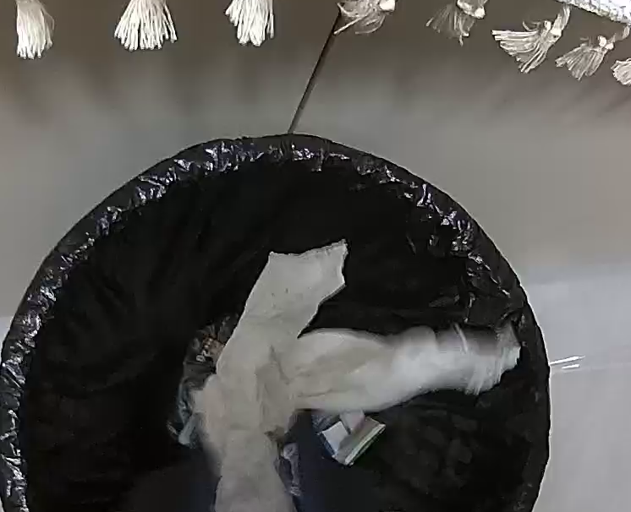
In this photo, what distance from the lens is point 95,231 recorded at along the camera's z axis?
0.718ft

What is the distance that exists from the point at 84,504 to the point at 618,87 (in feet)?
1.189

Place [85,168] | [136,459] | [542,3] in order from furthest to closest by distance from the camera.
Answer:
[136,459] > [85,168] > [542,3]

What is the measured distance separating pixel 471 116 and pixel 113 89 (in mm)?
177

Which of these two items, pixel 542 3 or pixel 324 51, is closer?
pixel 542 3

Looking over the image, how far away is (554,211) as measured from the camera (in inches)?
18.23

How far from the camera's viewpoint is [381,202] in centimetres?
27.6

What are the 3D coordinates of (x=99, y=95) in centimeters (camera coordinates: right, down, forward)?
(-8.7, -6.8, 19.5)

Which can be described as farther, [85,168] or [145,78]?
[85,168]

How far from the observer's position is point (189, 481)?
0.092 meters

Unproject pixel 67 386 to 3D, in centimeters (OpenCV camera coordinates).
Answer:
(-12.8, 6.6, 24.1)

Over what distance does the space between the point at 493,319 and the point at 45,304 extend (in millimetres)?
226

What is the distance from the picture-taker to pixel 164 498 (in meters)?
0.085

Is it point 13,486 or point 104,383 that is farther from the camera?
point 104,383

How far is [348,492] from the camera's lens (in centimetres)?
8.9

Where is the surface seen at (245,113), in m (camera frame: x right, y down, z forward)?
(-0.031, -0.067, 0.235)

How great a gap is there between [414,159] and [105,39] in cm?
20.1

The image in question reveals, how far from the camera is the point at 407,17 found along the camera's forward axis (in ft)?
0.575

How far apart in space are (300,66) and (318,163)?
62 millimetres

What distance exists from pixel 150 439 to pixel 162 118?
262 mm

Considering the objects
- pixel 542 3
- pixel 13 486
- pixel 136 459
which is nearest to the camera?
pixel 542 3

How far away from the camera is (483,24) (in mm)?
178

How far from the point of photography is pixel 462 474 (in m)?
0.299
